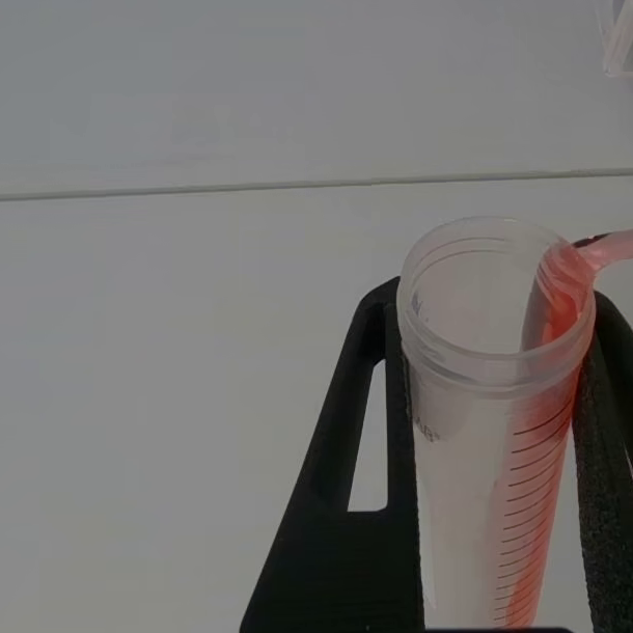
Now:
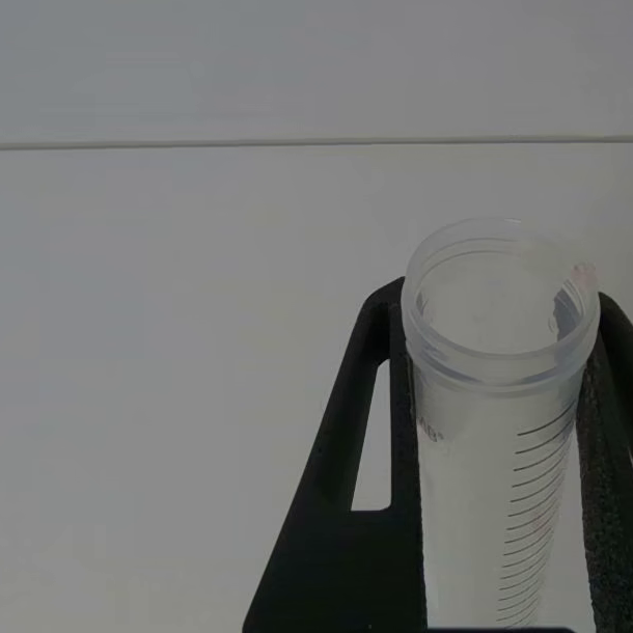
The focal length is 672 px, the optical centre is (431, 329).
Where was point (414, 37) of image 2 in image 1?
[372, 82]
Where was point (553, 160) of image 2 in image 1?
[510, 196]
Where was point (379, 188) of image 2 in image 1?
[334, 228]
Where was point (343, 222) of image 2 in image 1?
[298, 263]
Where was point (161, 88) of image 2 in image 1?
[123, 138]
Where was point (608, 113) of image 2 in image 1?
[566, 149]
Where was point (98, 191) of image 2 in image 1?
[57, 239]
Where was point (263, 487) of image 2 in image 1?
[208, 532]
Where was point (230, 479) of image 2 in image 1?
[175, 525]
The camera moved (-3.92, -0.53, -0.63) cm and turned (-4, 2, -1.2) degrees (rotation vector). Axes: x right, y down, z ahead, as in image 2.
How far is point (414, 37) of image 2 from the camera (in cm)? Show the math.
In image 1: (372, 82)
Lens distortion: small
Corrected for the turn = (372, 82) rotated by (4, -2, 1.2) degrees = (352, 25)
Parallax in x = 352 − 414 = -62 px
Pixels from centre = 352 − 431 = -79 px
Depth = (focal length × move right − pixels from centre × move ahead) ÷ parallax = (672 × (-3.92) − (-79) × (-0.63)) ÷ (-62) = (-2634.24 − 49.77) ÷ (-62) = -2684.01 ÷ (-62) = 43.3 cm
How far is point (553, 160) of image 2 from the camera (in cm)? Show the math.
In image 1: (510, 196)
Lens distortion: small
Corrected for the turn = (510, 196) rotated by (4, -2, 1.2) degrees = (491, 149)
Parallax in x = 491 − 553 = -62 px
Pixels from centre = 491 − 431 = 60 px
Depth = (focal length × move right − pixels from centre × move ahead) ÷ parallax = (672 × (-3.92) − 60 × (-0.63)) ÷ (-62) = (-2634.24 − (-37.8)) ÷ (-62) = -2596.44 ÷ (-62) = 41.9 cm
